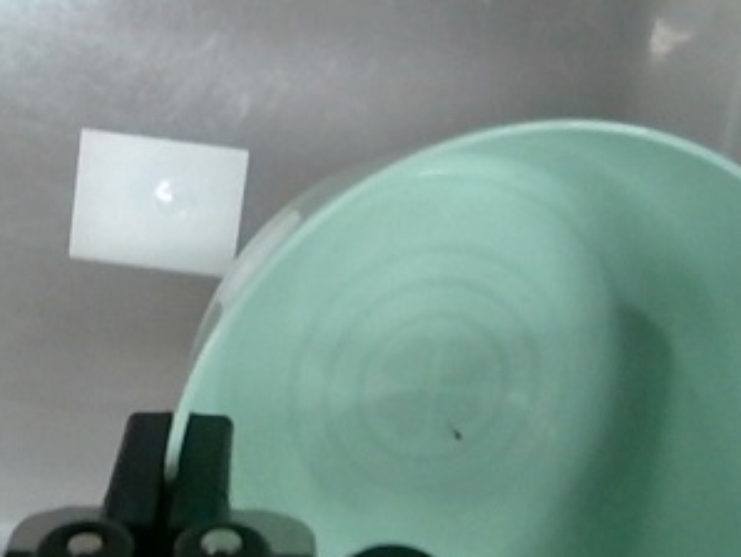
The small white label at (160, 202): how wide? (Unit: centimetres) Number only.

4.4

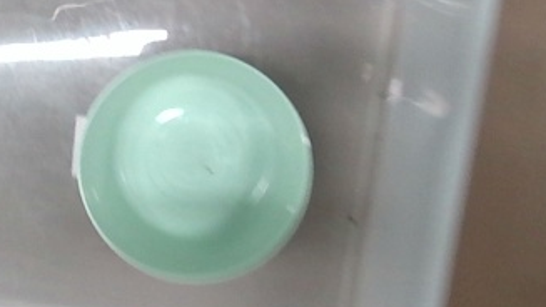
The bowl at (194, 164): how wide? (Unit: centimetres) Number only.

12.6

